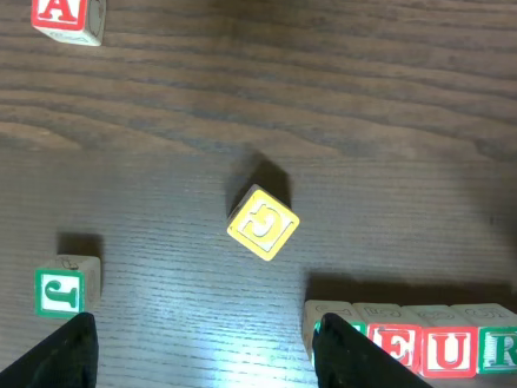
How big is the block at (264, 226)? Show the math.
Real size ≈ 3.3 cm
Edge pixels: (238, 206), (285, 241)
Size in pixels = sqrt((285 - 238)^2 + (241 - 206)^2) = 59 px
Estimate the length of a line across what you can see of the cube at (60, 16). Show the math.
Real size ≈ 4.0 cm
Edge pixels: (31, 16), (104, 16)
Size in pixels = 104 - 31 = 73 px
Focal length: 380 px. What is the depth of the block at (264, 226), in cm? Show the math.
Distance from the camera = focal length * real size / size in pixels = 380 * 3.3 / 59 = 21.3 cm
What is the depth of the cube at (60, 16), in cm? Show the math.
Distance from the camera = focal length * real size / size in pixels = 380 * 4.0 / 73 = 20.8 cm
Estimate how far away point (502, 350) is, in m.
0.209
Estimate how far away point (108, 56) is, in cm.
23.5
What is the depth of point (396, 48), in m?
0.223
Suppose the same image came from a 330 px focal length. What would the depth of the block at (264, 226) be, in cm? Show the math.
Distance from the camera = focal length * real size / size in pixels = 330 * 3.3 / 59 = 18.5 cm
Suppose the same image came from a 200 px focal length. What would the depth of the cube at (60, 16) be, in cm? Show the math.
Distance from the camera = focal length * real size / size in pixels = 200 * 4.0 / 73 = 11.0 cm
